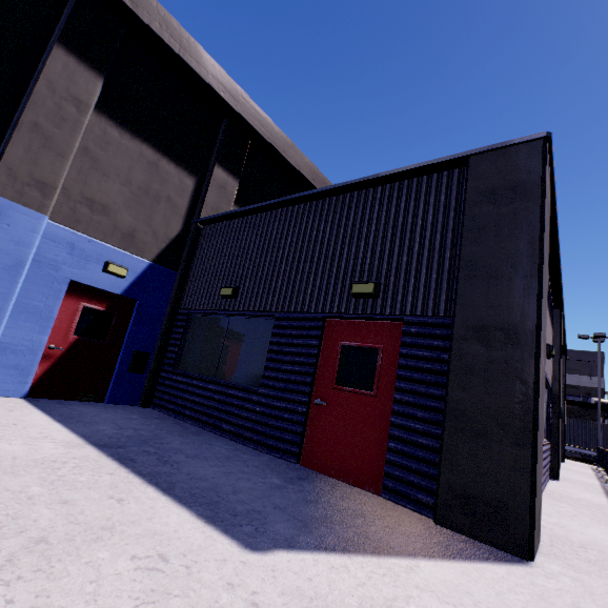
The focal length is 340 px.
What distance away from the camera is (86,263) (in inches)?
299

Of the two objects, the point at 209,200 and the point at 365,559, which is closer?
the point at 365,559

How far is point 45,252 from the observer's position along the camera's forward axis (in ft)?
23.0

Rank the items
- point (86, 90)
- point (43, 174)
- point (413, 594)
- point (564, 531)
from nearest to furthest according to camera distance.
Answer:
1. point (413, 594)
2. point (564, 531)
3. point (43, 174)
4. point (86, 90)

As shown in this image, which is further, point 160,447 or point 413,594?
point 160,447

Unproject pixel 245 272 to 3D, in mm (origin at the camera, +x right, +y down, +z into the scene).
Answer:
(-1323, -715, 7775)

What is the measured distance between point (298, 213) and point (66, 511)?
6.08 meters

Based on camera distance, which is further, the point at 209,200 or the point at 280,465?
the point at 209,200

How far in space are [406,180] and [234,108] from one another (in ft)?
21.5

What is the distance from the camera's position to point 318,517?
3.51m

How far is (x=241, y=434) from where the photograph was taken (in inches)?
251

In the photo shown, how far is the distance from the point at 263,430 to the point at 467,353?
12.3 feet

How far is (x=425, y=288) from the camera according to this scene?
4.99m

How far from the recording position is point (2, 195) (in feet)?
20.8

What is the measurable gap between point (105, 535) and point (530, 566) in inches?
151

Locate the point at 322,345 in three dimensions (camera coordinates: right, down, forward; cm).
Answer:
(34, 74, 596)

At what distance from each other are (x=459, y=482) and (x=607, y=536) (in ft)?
9.89

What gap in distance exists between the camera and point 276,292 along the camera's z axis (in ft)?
22.8

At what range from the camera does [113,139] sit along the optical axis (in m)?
7.98

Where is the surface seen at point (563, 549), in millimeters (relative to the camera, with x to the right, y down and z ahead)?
(3059, 2890, 3864)

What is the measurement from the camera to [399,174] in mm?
5679

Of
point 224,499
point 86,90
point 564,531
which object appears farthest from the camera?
point 86,90

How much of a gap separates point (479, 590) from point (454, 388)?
2016mm
